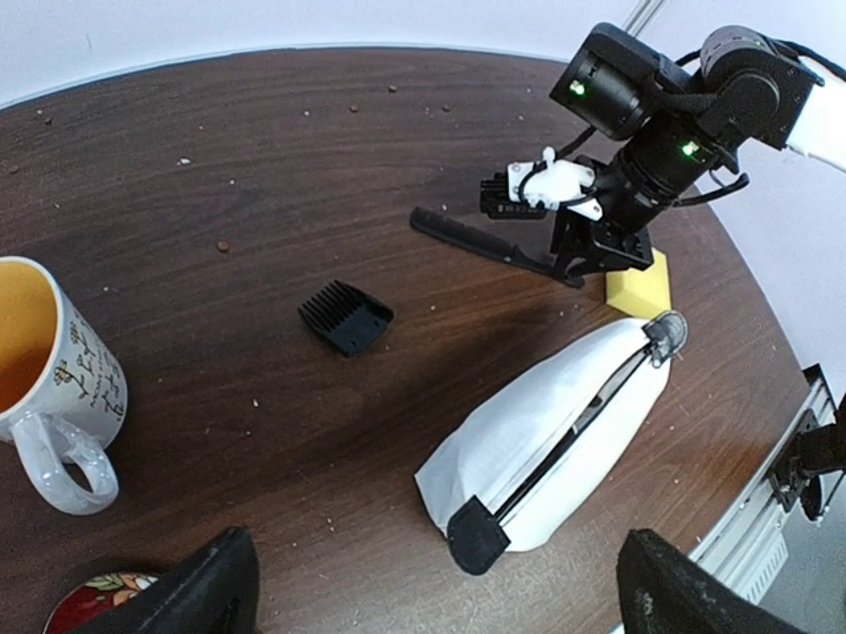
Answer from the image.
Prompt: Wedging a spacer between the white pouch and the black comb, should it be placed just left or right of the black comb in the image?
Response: right

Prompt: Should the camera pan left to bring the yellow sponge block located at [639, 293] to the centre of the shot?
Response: no

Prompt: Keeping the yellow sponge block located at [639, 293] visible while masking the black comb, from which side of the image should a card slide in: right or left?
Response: left

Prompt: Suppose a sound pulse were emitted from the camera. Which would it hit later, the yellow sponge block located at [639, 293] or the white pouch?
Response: the yellow sponge block

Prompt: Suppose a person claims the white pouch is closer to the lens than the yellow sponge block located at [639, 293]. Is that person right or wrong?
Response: right

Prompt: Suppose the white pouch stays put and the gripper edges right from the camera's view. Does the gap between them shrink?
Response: yes

